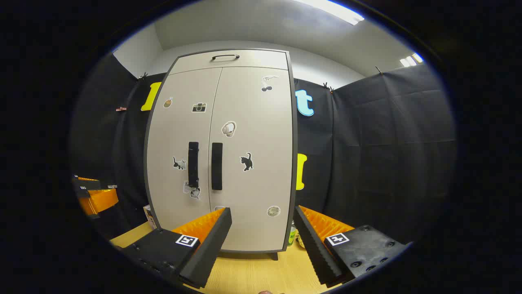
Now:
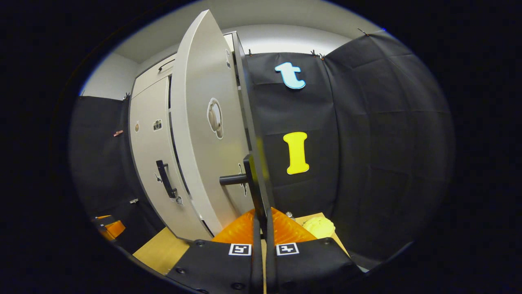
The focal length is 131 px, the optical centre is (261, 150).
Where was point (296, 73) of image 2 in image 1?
[308, 101]
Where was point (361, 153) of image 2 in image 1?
[349, 177]
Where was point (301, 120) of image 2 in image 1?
[304, 144]
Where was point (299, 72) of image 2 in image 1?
[311, 101]
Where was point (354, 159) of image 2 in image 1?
[342, 182]
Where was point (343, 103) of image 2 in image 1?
[341, 135]
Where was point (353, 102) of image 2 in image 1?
[350, 135]
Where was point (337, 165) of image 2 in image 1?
[326, 187]
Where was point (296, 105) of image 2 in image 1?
[302, 131]
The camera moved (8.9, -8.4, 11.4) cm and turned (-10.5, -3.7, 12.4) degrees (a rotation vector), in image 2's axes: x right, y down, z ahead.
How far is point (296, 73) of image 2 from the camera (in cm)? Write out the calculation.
Match in image 1: (308, 101)
Lens distortion: too large to triangulate
Estimated depth ~ 81.0 cm
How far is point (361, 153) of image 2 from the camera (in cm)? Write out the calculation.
Match in image 1: (349, 177)
Lens distortion: too large to triangulate
Estimated depth ~ 65.7 cm
